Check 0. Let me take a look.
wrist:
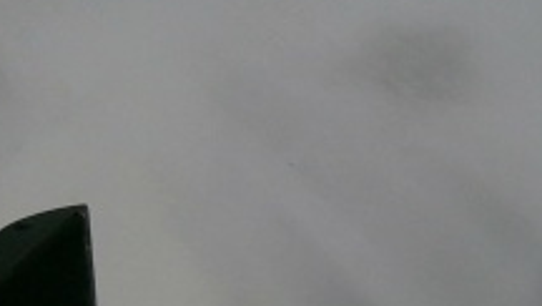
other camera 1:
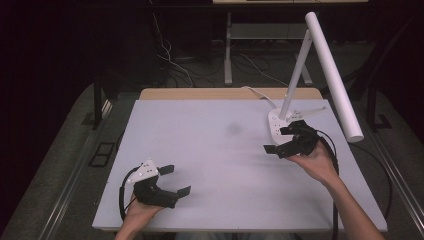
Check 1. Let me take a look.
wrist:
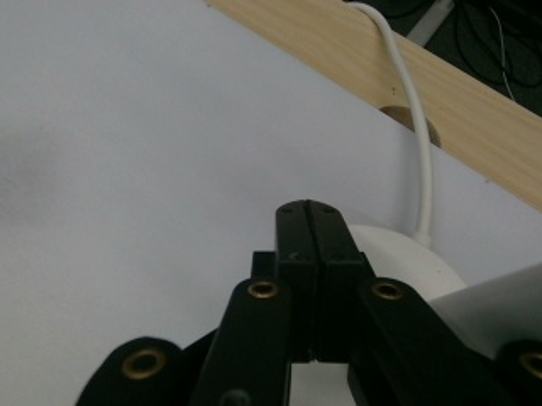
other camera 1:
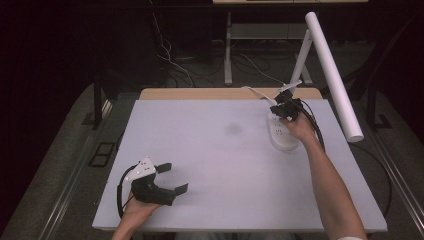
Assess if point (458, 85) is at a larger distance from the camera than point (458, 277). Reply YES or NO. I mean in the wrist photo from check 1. YES
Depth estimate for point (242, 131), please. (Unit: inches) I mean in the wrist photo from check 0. Depth: 10.8 in.
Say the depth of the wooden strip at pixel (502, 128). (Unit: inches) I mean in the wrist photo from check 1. The wooden strip at pixel (502, 128) sits about 10.3 in away.
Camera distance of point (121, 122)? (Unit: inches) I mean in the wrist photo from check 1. 7.7 in or so.
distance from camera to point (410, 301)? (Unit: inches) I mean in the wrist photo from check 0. Around 8.3 in.
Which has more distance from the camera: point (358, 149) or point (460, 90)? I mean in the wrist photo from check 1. That would be point (460, 90).
